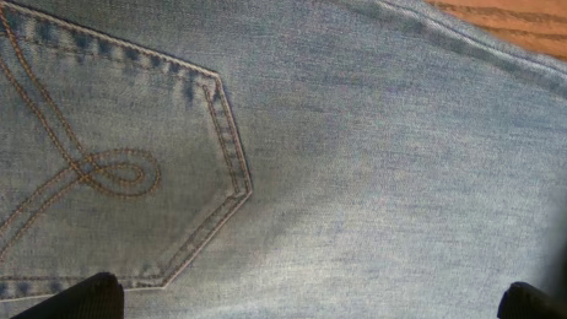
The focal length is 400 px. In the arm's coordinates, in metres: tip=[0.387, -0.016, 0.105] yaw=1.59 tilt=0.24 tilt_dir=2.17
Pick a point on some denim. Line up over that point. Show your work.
Denim: at (223, 128)
Spot straight below the gripper: (267, 152)
Offset right in the picture ~ -0.021 m
Offset up in the picture ~ 0.012 m
Picture right, in the arm's axes = (cos(yaw), sin(yaw)) = (cos(1.59), sin(1.59)) = (-0.019, 1.000)
Picture up, in the arm's axes = (-sin(yaw), cos(yaw)) = (-1.000, -0.019)
Move = offset right * picture right + offset up * picture up = -0.021 * (-0.019, 1.000) + 0.012 * (-1.000, -0.019) = (-0.012, -0.021) m
Goal = tip + move = (0.387, -0.016) + (-0.012, -0.021) = (0.375, -0.037) m
Length of the move = sqrt((-0.012)**2 + (-0.021)**2) = 0.024 m
Already lined up (within 0.02 m)? 0.024 >= 0.02, so no
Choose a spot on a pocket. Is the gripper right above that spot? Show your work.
Pocket: at (85, 178)
Spot straight below the gripper: (267, 152)
Offset right in the picture ~ -0.086 m
Offset up in the picture ~ -0.009 m
Picture right, in the arm's axes = (cos(yaw), sin(yaw)) = (cos(1.59), sin(1.59)) = (-0.019, 1.000)
Picture up, in the arm's axes = (-sin(yaw), cos(yaw)) = (-1.000, -0.019)
Move = offset right * picture right + offset up * picture up = -0.086 * (-0.019, 1.000) + (-0.009) * (-1.000, -0.019) = (0.011, -0.086) m
Goal = tip + move = (0.387, -0.016) + (0.011, -0.086) = (0.398, -0.102) m
Length of the move = sqrt(0.011**2 + (-0.086)**2) = 0.087 m
Lined up (within 0.02 m)? 0.087 >= 0.02, so no
